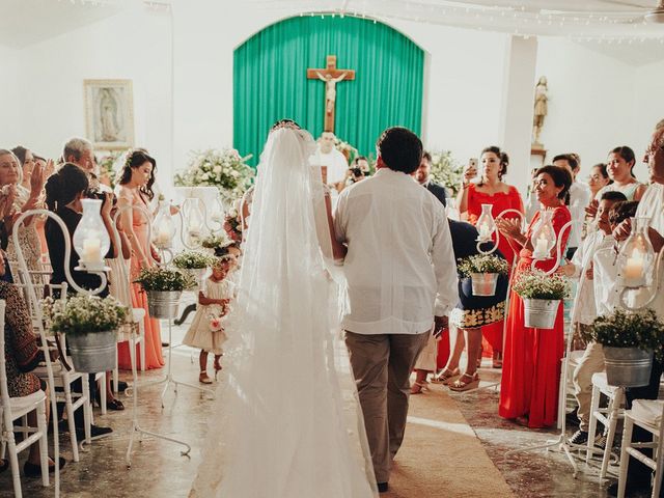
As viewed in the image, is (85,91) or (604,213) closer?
(604,213)

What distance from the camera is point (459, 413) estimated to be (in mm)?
4965

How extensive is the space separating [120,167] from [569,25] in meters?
5.07

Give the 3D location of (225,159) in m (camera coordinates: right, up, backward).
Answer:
(-1.42, 1.20, -9.23)

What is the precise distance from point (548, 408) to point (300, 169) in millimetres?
2601

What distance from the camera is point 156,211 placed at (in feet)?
20.5

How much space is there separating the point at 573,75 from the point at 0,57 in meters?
8.71

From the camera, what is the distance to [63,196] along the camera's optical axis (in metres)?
3.89

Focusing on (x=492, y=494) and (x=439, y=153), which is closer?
(x=492, y=494)

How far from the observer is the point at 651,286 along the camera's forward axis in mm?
3428

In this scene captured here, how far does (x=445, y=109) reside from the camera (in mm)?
11859

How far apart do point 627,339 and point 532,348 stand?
166 centimetres

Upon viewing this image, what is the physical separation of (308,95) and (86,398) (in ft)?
29.0

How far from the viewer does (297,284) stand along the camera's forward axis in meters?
3.21

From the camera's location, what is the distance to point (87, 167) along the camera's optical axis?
4977 mm

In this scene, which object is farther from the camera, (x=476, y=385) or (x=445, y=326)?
(x=476, y=385)

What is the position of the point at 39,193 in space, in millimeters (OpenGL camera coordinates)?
(-1959, 372, -4633)

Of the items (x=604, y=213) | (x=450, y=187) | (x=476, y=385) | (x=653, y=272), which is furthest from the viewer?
(x=450, y=187)

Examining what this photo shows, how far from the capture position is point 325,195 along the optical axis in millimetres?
3449

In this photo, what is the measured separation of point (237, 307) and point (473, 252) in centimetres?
221

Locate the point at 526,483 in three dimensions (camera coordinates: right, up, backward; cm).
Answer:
(108, -130, -382)

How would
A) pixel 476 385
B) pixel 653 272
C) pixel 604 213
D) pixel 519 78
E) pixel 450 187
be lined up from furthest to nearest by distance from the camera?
pixel 450 187 > pixel 519 78 > pixel 476 385 > pixel 604 213 > pixel 653 272

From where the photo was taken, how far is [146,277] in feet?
12.9
